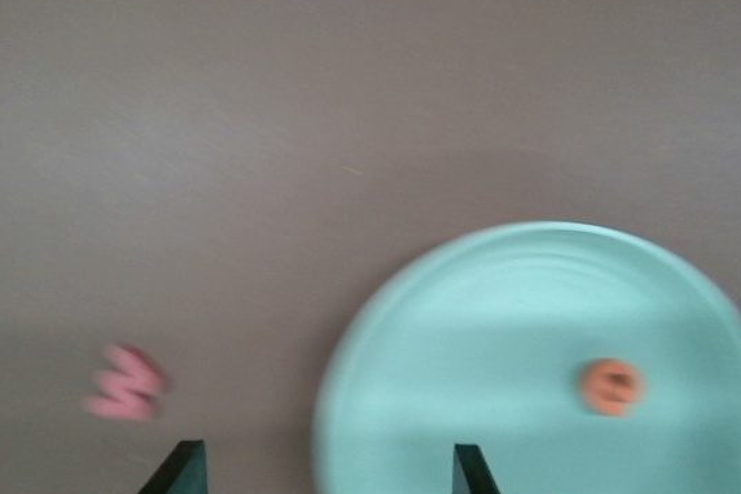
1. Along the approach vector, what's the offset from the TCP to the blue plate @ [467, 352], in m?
0.089 metres.
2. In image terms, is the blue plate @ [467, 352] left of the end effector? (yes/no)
No.
